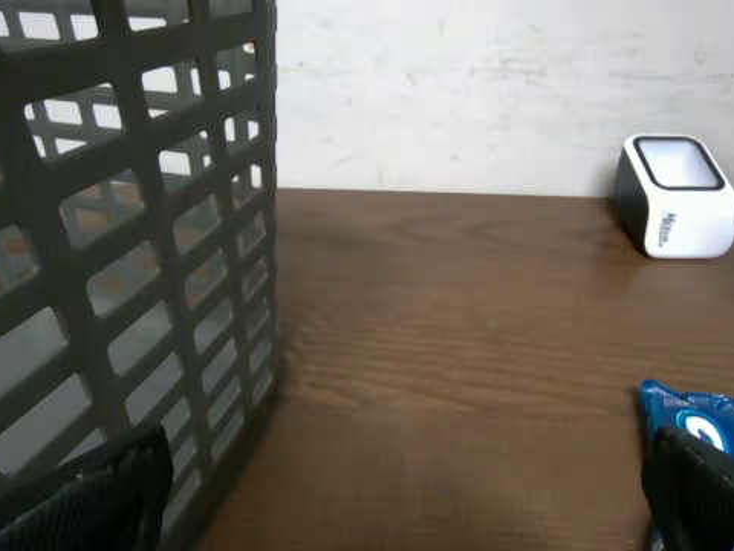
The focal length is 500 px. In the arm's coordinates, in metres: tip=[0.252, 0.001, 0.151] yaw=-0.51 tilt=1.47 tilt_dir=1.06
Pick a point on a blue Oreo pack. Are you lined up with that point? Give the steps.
Blue Oreo pack: pixel (714, 415)
Where the gripper would land, going straight down: below the picture
Error right in the picture ≈ 0.183 m
Error up in the picture ≈ 0.137 m
Picture right, in the arm's axes = (cos(yaw), sin(yaw)) = (cos(-0.51), sin(-0.51)) = (0.873, -0.488)
Picture up, in the arm's axes = (-sin(yaw), cos(yaw)) = (0.488, 0.873)
Move = error right × picture right + error up × picture up = 0.183 × (0.873, -0.488) + 0.137 × (0.488, 0.873) = (0.227, 0.030) m
Target = tip + move = (0.252, 0.001) + (0.227, 0.030) = (0.479, 0.031) m
Length of the move = √(0.227² + 0.030²) = 0.229 m
Lined up (within 0.02 m)? 0.229 ≥ 0.02, so no
